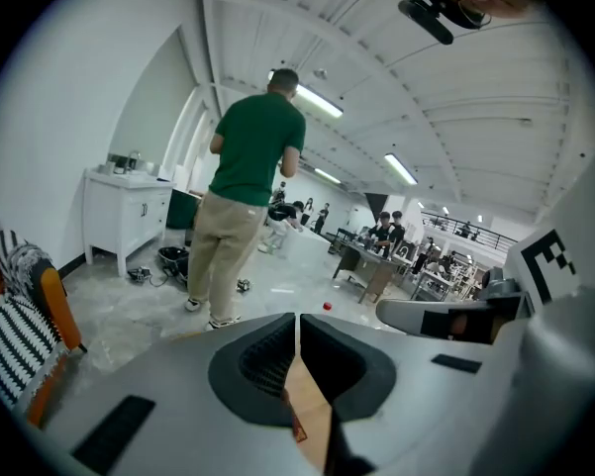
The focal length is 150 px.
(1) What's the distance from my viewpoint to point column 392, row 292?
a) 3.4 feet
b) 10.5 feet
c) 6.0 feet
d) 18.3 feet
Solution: b)
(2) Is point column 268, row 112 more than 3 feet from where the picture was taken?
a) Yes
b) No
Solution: b)
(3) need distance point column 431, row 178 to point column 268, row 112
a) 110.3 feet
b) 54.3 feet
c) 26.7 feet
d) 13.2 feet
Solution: d)
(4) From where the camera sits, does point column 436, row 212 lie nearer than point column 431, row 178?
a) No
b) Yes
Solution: a)
